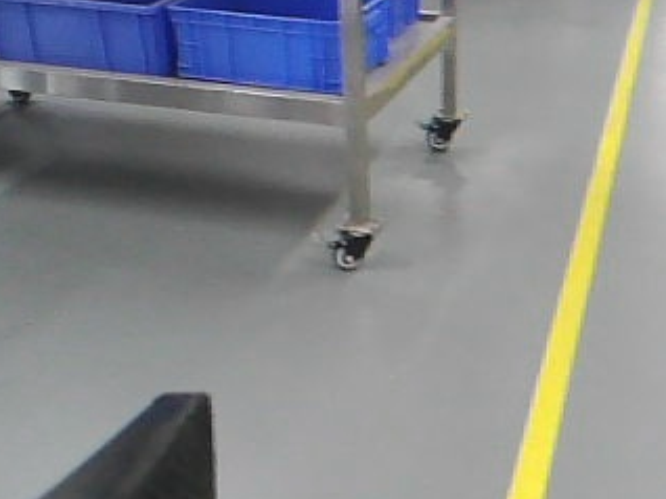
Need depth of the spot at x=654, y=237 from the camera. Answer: Around 8.0 feet.
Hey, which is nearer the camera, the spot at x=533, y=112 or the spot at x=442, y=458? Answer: The spot at x=442, y=458.
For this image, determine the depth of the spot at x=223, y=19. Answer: Around 7.5 feet.
